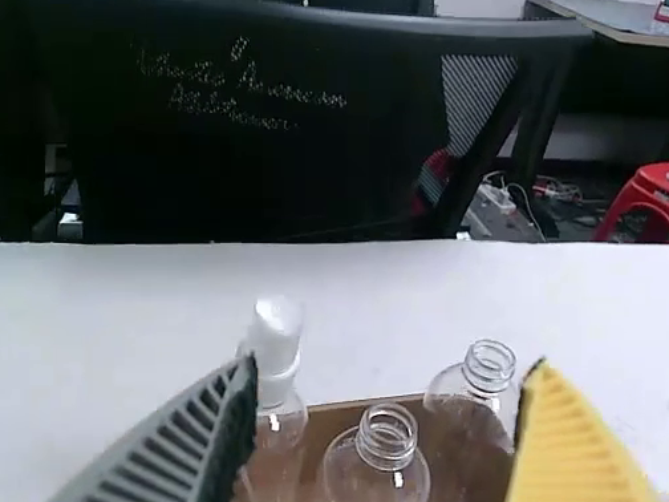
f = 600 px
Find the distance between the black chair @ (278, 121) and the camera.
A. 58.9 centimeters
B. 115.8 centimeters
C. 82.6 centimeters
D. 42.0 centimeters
A.

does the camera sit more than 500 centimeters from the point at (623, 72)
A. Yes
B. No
B.

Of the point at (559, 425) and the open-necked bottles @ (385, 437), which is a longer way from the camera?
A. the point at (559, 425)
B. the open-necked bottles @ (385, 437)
B.

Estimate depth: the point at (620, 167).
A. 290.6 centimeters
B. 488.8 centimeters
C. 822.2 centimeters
A.

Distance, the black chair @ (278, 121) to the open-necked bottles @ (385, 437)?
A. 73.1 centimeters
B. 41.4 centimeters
B.

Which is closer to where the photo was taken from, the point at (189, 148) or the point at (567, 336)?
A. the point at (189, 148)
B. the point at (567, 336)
B.

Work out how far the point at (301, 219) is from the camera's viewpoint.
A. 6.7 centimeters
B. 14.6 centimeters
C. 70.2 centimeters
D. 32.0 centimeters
C.

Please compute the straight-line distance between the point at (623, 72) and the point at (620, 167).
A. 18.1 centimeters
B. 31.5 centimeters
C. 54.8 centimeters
C.

